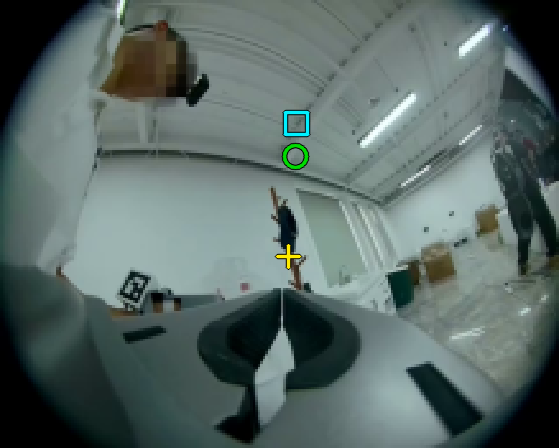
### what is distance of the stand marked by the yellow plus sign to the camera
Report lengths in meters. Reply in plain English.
0.76 metres or so.

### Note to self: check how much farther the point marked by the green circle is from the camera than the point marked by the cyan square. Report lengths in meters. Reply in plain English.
Something like 0.54 metres.

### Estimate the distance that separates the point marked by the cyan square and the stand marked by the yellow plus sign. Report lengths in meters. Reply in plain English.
I get 1.80 metres.

